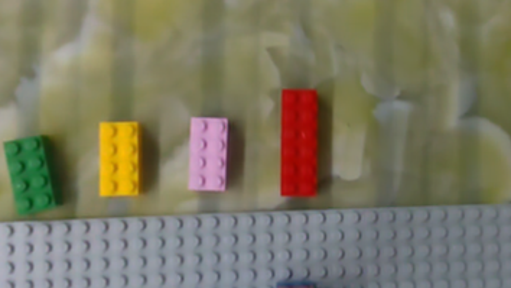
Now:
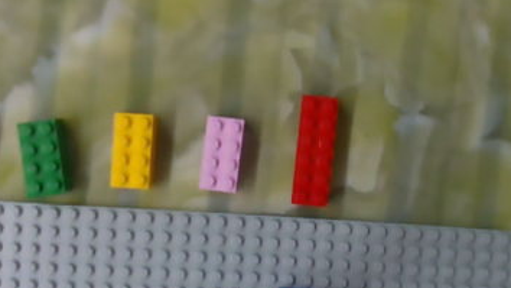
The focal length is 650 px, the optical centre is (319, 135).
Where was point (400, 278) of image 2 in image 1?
[395, 261]
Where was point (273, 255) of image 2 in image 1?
[268, 250]
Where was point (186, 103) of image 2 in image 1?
[169, 109]
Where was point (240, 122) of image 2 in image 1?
[223, 121]
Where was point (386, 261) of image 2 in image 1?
[379, 245]
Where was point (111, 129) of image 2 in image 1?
[97, 139]
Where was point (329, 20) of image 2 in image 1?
[301, 18]
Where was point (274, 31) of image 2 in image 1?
[249, 32]
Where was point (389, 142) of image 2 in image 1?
[370, 129]
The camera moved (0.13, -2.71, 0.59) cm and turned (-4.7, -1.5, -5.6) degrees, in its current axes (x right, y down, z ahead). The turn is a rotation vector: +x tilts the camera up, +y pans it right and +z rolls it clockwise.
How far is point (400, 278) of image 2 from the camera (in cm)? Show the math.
In image 1: (395, 261)
Lens distortion: small
Without the rotation = (395, 261) rotated by (4.7, 1.5, 5.6) degrees = (401, 214)
Disparity in y = 214 - 278 = -64 px
Pixels from centre = 214 - 135 = 79 px
Depth = (focal length × move down - pixels from centre × move ahead) / disparity = (650 × (-2.71) - 79 × 0.59) / (-64) = (-1761.5 - 46.61) / (-64) = -1808.11 / (-64) = 28.3 cm
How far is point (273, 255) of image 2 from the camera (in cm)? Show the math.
In image 1: (268, 250)
Lens distortion: small
Without the rotation = (268, 250) rotated by (4.7, 1.5, 5.6) degrees = (277, 191)
Disparity in y = 191 - 255 = -64 px
Pixels from centre = 191 - 135 = 56 px
Depth = (focal length × move down - pixels from centre × move ahead) / disparity = (650 × (-2.71) - 56 × 0.59) / (-64) = (-1761.5 - 33.04) / (-64) = -1794.54 / (-64) = 28.0 cm
